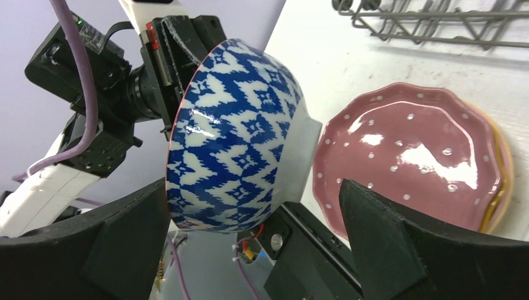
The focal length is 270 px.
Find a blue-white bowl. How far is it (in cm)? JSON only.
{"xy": [239, 164], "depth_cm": 11.8}
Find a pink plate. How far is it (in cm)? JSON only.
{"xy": [407, 143], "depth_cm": 30.6}
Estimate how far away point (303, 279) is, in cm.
43.1
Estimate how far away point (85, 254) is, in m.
0.07
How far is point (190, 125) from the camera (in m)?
0.11
